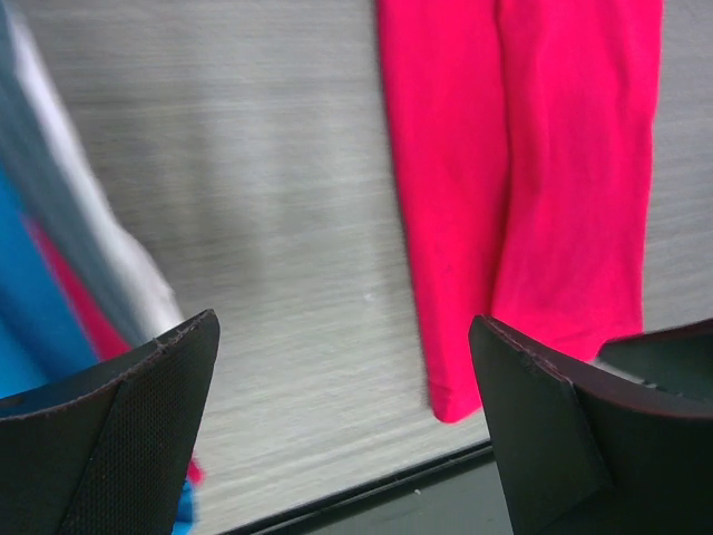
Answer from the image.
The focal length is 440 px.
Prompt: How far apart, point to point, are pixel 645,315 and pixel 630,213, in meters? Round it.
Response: 0.09

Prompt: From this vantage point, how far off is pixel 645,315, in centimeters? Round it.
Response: 34

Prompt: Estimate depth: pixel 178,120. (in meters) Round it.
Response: 0.19

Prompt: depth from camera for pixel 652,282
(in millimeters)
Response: 330

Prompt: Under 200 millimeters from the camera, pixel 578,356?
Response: no

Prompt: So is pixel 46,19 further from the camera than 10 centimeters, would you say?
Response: yes

